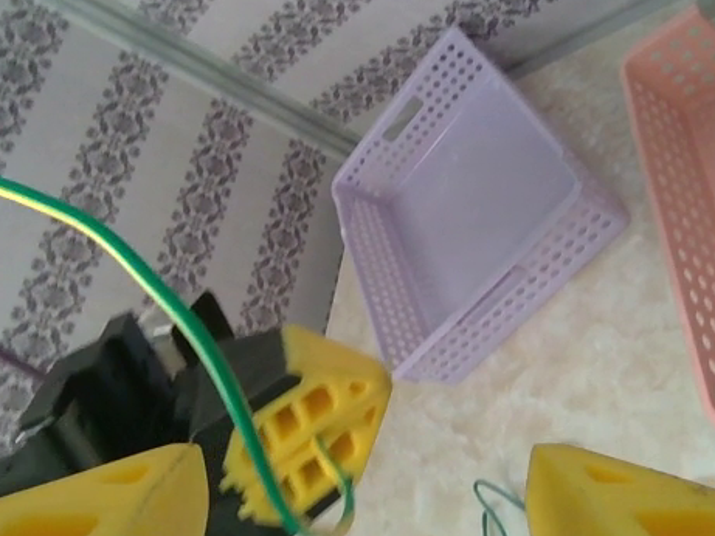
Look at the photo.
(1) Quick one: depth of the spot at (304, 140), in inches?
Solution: 37.4 in
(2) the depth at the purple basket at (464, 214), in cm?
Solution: 68.6 cm
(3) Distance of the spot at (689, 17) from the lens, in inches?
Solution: 16.6 in
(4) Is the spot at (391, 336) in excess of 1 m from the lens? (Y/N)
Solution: N
